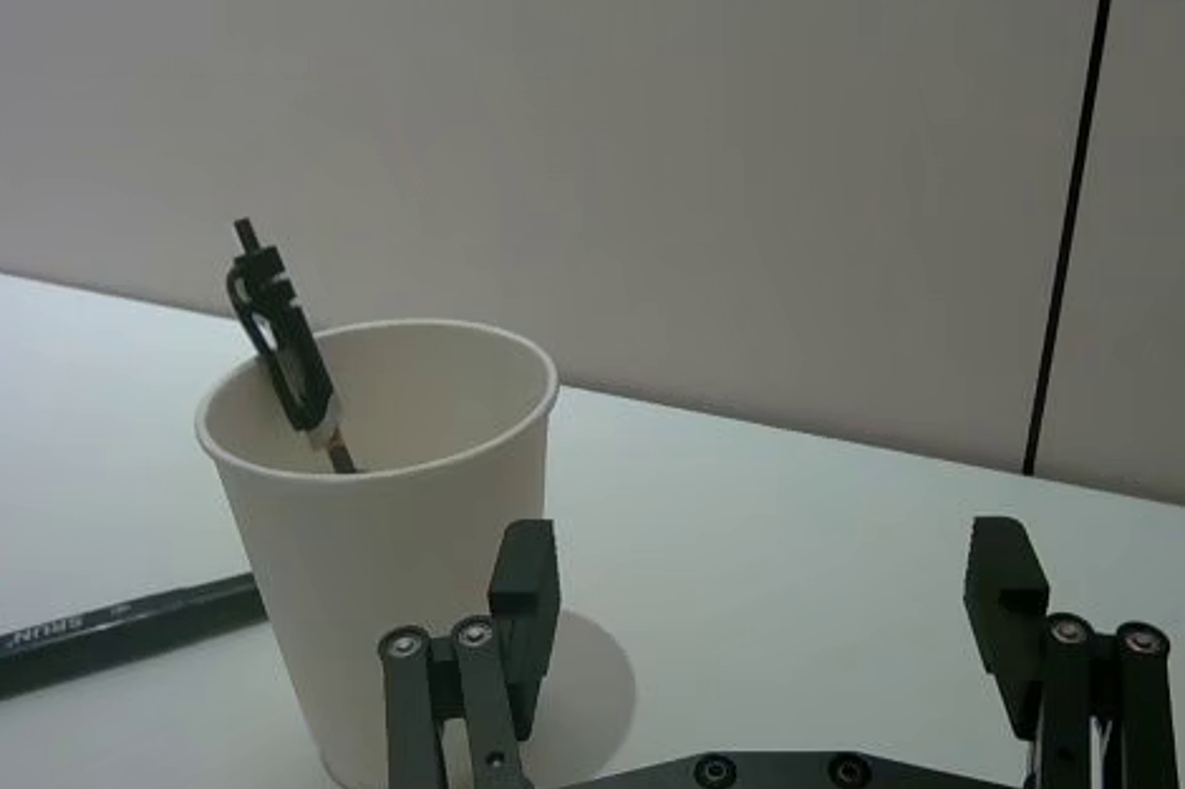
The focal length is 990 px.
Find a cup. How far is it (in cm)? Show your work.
Pixel: (371, 540)
Endpoints: (265, 603), (543, 497)
Size in the image = √((543 − 265)² + (603 − 497)²) = 298 px
Actual size ≈ 7.2 cm
Depth = focal length × actual size ÷ size in the image = 990 × 7.2 ÷ 298 = 23.9 cm
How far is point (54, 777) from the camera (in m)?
0.28
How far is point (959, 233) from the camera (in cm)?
41.7
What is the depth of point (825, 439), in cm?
47.7
